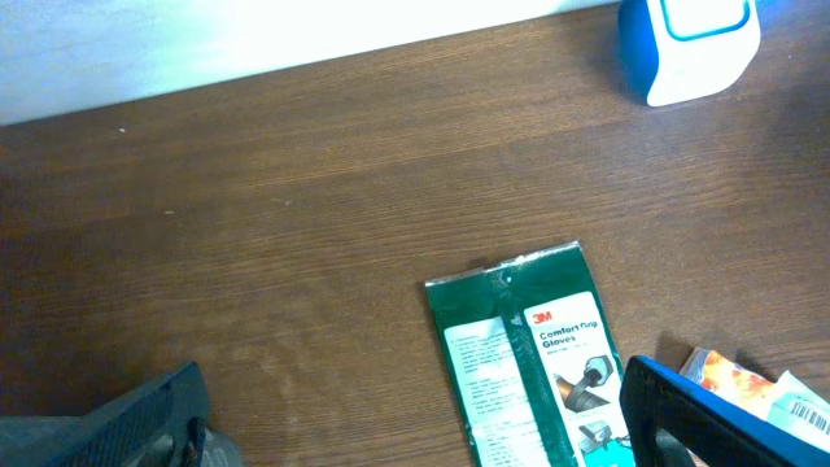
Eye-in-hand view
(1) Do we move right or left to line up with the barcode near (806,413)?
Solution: right
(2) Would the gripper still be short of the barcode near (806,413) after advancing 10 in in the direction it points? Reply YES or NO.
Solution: NO
